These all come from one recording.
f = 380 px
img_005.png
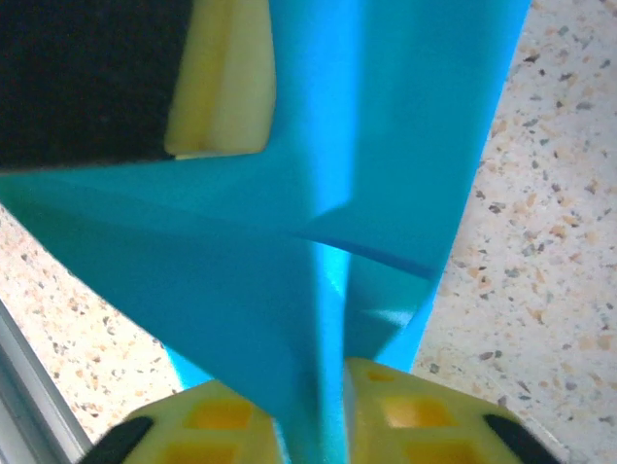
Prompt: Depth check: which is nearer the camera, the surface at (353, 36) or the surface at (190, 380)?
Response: the surface at (353, 36)

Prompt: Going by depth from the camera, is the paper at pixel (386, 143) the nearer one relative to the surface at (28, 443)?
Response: yes

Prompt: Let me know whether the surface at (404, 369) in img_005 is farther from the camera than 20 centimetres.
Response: no

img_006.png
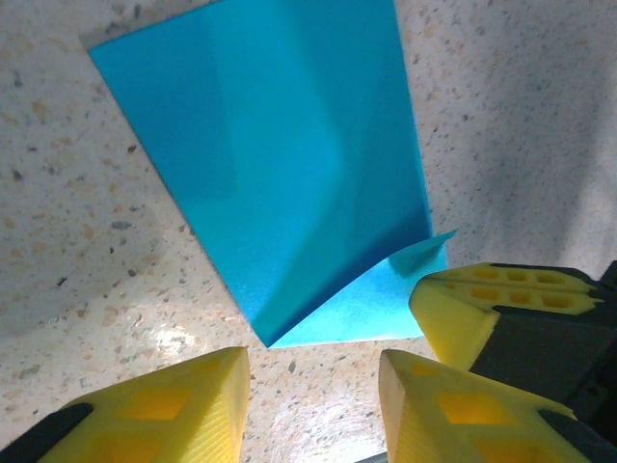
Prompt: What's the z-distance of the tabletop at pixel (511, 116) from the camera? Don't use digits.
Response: twenty centimetres

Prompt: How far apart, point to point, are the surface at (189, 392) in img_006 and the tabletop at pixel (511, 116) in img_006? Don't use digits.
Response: twenty-one centimetres

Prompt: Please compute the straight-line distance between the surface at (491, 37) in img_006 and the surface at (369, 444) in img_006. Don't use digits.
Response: twenty-two centimetres

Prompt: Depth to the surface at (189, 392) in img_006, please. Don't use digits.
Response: seven centimetres

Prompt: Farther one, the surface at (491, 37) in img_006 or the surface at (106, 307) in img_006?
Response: the surface at (491, 37) in img_006

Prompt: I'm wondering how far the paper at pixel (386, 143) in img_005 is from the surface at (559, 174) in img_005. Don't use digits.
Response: four centimetres

